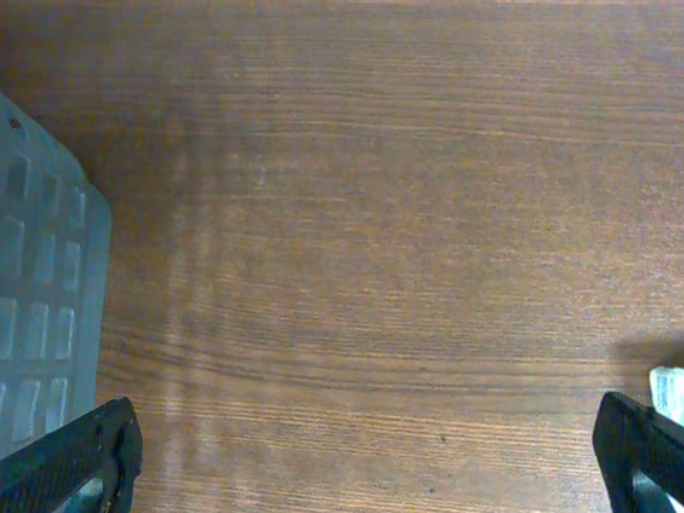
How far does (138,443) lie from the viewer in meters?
0.101

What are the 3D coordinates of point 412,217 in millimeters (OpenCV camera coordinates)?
(46, -25, 297)

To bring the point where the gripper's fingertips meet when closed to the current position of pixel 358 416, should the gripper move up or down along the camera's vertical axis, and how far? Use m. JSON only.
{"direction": "down", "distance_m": 0.061}

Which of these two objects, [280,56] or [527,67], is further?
[280,56]

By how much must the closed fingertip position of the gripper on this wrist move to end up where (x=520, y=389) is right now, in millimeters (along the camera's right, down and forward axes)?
(100, 44, 170)

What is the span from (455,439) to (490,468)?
0.082 feet

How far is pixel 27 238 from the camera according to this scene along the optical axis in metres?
0.236

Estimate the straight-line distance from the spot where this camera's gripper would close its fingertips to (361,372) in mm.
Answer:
188

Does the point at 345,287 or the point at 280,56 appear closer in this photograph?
the point at 345,287

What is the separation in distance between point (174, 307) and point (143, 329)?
0.024 metres

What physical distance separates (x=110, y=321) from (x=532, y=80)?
1.059ft

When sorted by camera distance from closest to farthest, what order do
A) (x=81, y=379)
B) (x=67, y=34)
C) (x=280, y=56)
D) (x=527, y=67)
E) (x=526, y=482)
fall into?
1. (x=526, y=482)
2. (x=81, y=379)
3. (x=527, y=67)
4. (x=280, y=56)
5. (x=67, y=34)

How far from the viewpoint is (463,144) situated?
0.995 feet

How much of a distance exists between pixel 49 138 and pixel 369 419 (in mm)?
241

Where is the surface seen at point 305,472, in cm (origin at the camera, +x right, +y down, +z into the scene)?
(-2.1, 12.6, 27.2)

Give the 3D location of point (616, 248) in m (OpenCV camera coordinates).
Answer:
(0.170, -0.005, 0.275)

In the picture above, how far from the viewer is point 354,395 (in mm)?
277

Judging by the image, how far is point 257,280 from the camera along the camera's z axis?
30.1cm

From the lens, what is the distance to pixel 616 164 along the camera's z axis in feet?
0.940

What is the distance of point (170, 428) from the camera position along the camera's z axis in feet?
0.945

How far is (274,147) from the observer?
0.321 m

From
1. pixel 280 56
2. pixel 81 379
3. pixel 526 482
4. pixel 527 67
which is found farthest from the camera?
pixel 280 56

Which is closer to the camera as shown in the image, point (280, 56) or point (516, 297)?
point (516, 297)

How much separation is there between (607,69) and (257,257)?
0.879 feet

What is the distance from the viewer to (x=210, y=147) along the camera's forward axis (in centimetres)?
32.7

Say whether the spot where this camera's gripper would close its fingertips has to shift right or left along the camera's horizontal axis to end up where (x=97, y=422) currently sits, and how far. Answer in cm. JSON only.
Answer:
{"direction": "left", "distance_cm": 4.9}

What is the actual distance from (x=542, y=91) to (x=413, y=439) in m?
0.240
